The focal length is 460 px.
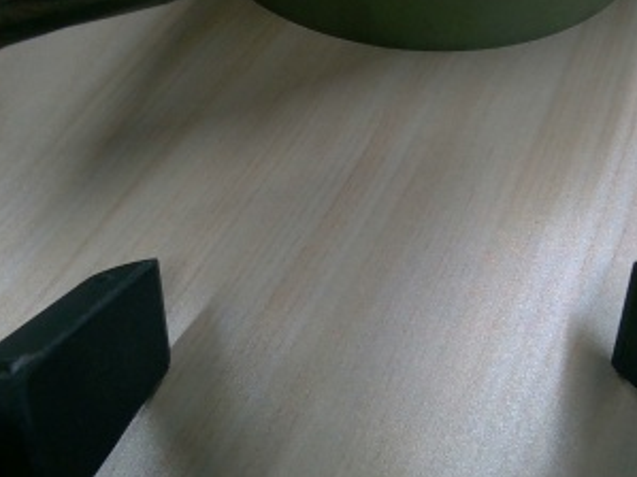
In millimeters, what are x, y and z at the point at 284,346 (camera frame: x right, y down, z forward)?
(-7, 23, 99)

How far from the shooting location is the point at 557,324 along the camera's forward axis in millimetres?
97

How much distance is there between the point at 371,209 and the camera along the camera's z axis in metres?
0.113

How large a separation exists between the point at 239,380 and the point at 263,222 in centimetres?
3.7

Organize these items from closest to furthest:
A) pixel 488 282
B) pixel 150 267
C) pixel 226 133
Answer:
pixel 150 267 → pixel 488 282 → pixel 226 133

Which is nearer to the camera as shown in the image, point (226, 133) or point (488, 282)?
point (488, 282)

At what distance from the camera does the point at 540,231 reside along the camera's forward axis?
10.8 centimetres

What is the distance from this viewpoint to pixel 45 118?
133 mm

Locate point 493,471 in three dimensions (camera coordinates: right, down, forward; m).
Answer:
(0.034, 0.045, 0.086)

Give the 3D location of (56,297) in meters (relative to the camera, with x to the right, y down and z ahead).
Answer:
(-0.058, 0.013, 0.106)

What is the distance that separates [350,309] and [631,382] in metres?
0.059

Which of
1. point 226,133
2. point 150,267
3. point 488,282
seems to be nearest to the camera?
point 150,267

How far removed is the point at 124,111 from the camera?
132mm

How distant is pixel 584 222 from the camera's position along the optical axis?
108 millimetres

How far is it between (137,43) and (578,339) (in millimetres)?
146

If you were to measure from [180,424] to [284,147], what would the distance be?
7.1cm

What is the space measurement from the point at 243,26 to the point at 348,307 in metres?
0.097

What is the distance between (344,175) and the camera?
118 mm

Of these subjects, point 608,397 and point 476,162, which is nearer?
point 608,397

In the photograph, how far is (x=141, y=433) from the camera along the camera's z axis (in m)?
0.093

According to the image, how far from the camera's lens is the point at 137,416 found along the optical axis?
94mm

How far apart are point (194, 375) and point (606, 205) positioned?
0.343ft
